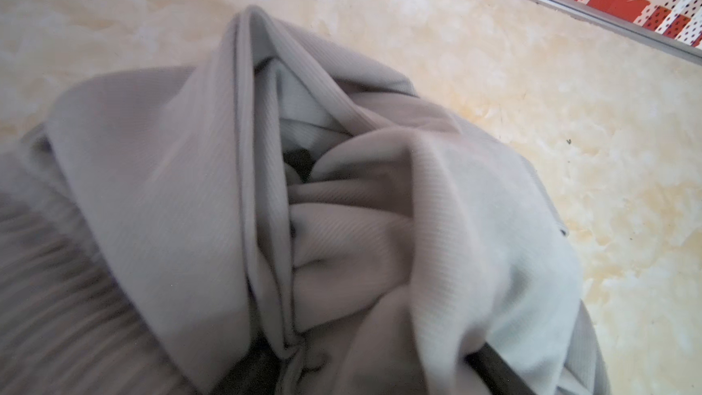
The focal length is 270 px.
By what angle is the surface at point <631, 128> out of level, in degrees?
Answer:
0°
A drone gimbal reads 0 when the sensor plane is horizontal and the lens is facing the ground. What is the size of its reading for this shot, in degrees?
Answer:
19°
